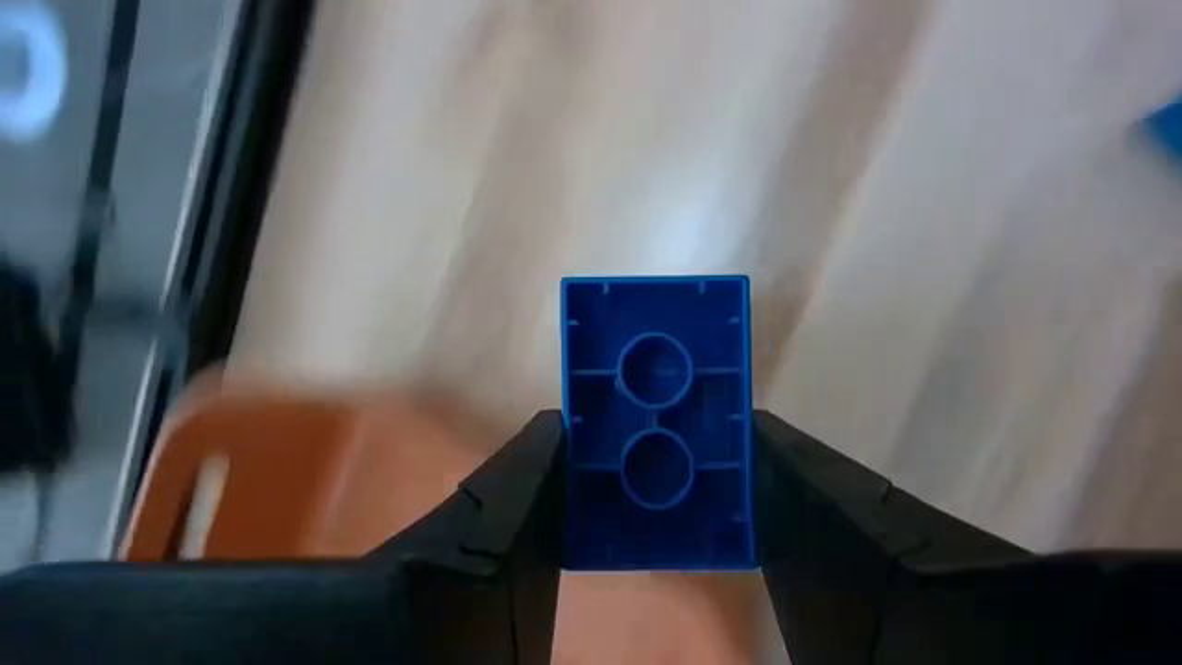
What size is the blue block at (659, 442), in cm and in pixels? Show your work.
Physical span: about 4.8 cm
Endpoints: (658, 278), (660, 569)
Apparent span = sqrt((660 - 658)^2 + (569 - 278)^2) = 291 px
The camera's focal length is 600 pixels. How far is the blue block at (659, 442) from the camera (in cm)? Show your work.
Distance from the camera = focal length * physical span / apparent span = 600 * 4.8 / 291 = 9.9 cm
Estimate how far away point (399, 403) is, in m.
0.246
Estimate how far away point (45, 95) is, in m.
0.296
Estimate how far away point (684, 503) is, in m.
0.097
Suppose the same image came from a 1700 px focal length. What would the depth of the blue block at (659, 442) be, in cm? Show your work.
Distance from the camera = focal length * physical span / apparent span = 1700 * 4.8 / 291 = 28.0 cm
